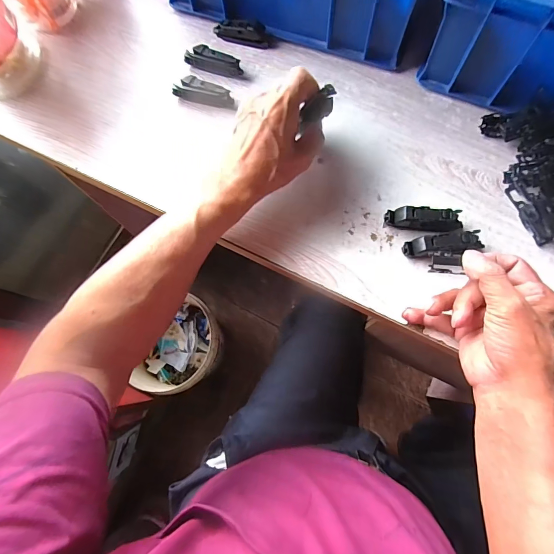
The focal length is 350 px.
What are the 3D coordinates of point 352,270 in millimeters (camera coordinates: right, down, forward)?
(82, -7, 376)

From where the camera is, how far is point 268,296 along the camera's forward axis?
3.825ft

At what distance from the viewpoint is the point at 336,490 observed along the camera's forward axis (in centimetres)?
34.1

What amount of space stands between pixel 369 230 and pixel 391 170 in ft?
0.264

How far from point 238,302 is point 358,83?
853 mm

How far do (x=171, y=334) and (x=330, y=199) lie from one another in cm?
80.2

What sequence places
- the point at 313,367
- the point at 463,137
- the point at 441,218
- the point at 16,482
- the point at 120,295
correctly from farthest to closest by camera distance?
1. the point at 313,367
2. the point at 463,137
3. the point at 441,218
4. the point at 120,295
5. the point at 16,482

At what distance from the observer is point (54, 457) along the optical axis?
218mm

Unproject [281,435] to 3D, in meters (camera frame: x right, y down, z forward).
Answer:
(0.006, 0.217, 0.474)

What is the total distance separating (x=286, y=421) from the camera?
1.632 ft

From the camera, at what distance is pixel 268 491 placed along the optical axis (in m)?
0.343

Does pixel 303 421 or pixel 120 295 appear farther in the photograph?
pixel 303 421

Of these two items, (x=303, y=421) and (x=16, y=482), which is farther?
(x=303, y=421)

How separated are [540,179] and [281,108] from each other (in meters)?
0.294

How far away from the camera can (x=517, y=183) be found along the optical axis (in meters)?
0.385

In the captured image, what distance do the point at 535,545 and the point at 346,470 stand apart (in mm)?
173

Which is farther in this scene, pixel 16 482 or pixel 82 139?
pixel 82 139

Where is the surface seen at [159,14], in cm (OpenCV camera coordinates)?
(-16.6, -37.2, 49.0)

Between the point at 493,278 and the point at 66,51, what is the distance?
582 millimetres

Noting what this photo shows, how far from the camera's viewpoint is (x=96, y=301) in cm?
29.7

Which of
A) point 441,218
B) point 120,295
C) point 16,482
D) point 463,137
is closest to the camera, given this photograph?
point 16,482

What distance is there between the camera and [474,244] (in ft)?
1.160

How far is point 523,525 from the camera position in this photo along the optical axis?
0.827 feet
